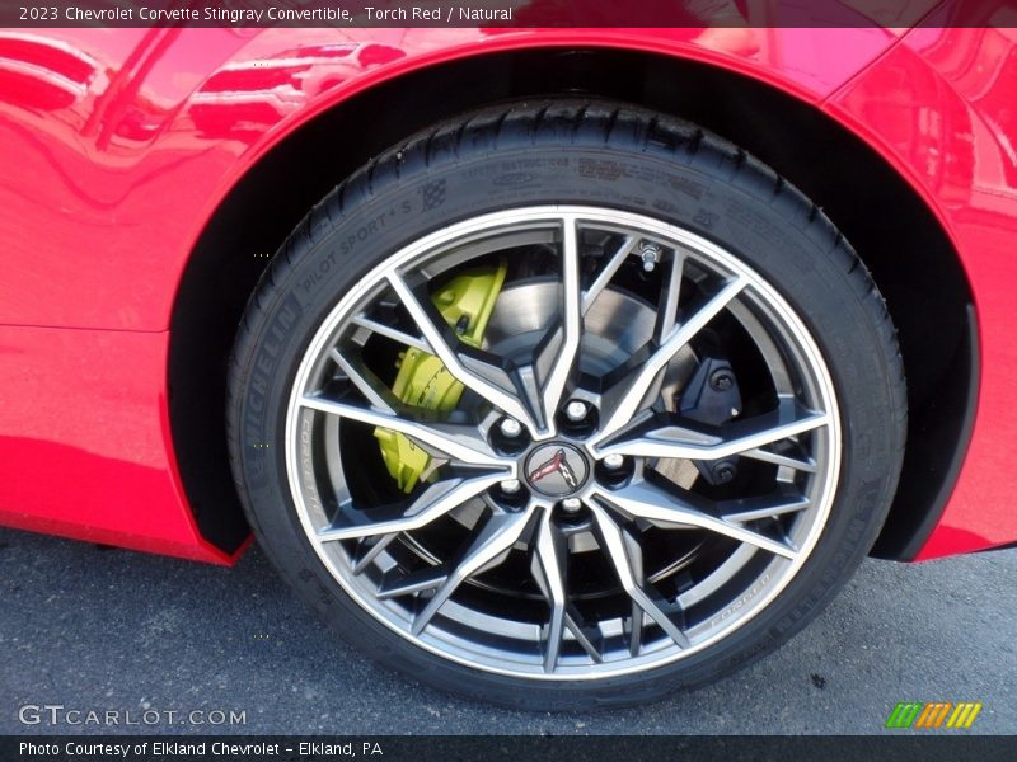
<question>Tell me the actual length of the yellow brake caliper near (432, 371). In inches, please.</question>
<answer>Roughly 9.7 inches at its longest.</answer>
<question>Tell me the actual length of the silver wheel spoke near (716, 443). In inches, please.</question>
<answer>Roughly 9.3 inches at its longest.</answer>
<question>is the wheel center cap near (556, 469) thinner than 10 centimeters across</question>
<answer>yes</answer>
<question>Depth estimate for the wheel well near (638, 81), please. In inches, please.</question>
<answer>Around 53.4 inches.</answer>
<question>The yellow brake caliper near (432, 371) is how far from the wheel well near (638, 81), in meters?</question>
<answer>My estimate is 0.372 meters.</answer>
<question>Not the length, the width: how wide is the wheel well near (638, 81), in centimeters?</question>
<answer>Approximately 76.7 centimeters.</answer>
